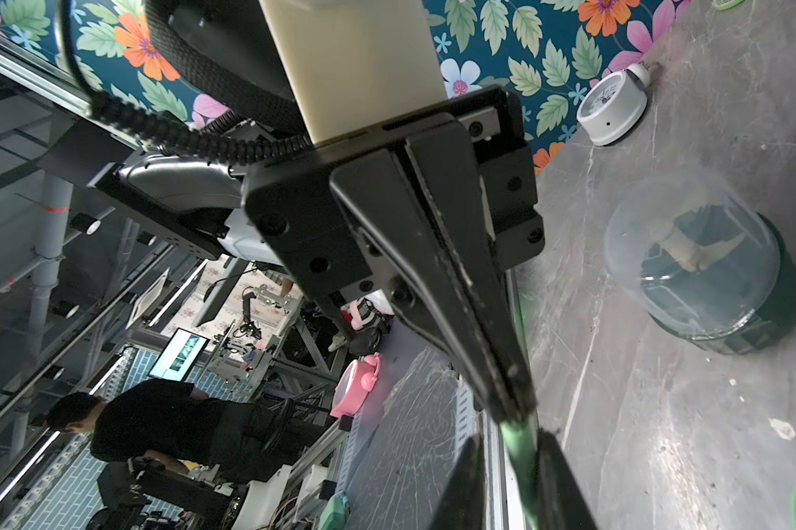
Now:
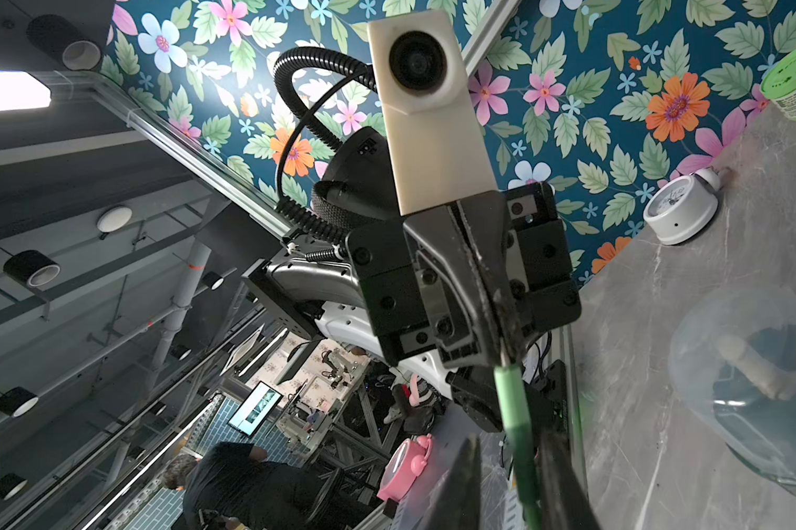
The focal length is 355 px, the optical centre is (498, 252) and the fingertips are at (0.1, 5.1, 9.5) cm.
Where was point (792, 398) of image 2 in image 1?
[708, 267]
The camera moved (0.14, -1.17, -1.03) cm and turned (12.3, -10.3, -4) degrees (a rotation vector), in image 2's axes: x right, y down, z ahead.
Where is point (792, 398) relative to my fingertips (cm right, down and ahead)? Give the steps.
Match in image 1: (708, 267)
Lens distortion: small, but non-square pixels can throw off triangulation
Depth ≈ 17.1 cm
Right of the camera ≈ 14.1 cm
Down from the camera ≈ 6.6 cm
From the fingertips = (right, down, depth) − fingertips = (14.1, 6.6, 17.1) − (0.1, 5.1, 9.5) = (14.0, 1.5, 7.6) cm
Between the fingers? no
